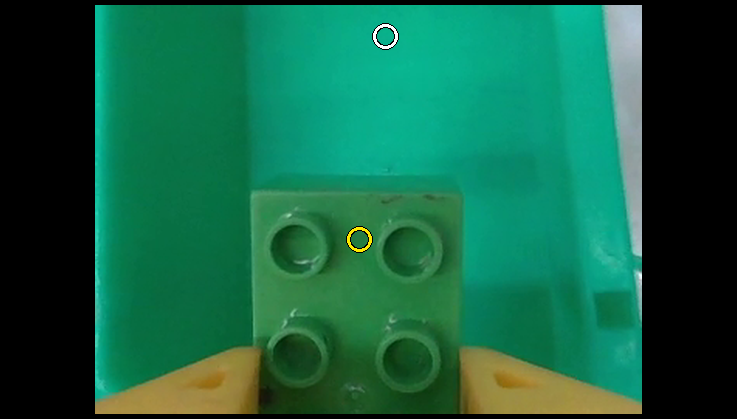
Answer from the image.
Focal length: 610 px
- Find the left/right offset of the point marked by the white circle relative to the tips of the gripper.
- Right by 1.0 cm
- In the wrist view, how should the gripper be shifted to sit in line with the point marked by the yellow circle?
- Right by 0.0 cm, up by 2.2 cm
